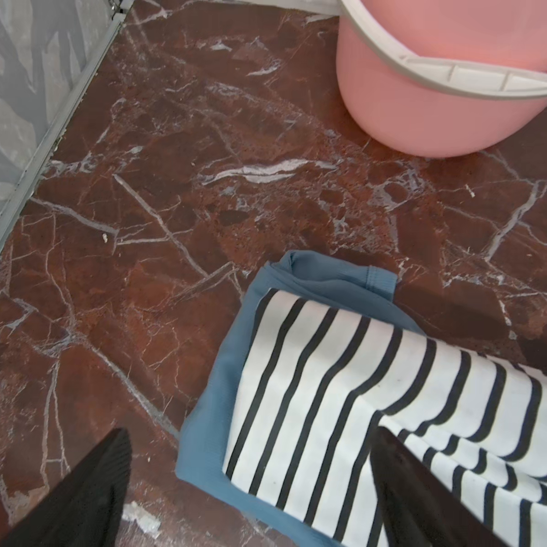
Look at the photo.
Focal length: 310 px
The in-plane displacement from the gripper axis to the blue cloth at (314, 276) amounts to 52 mm right and 23 mm down.
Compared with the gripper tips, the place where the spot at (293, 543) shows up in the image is lower.
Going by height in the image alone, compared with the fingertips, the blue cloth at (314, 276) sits higher.
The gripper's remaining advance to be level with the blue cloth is 150 mm.
